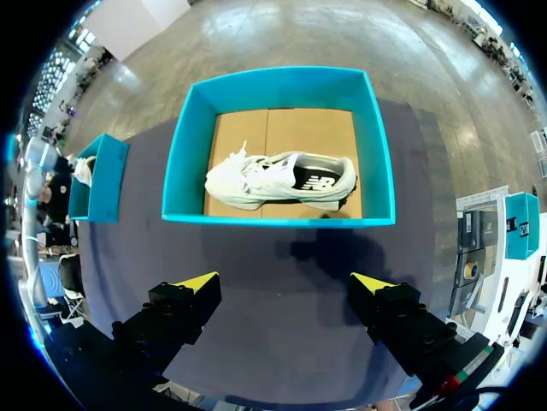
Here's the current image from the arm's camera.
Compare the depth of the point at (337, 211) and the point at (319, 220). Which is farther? The point at (337, 211).
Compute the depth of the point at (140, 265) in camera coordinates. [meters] 0.404 m.
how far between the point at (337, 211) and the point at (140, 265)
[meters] 0.581 m.
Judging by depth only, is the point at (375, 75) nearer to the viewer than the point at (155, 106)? Yes.
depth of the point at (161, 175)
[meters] 0.424 m.
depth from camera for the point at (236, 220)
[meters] 0.241 m.
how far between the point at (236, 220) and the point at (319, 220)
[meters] 0.112 m.
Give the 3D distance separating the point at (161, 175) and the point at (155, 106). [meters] 1.976 m.
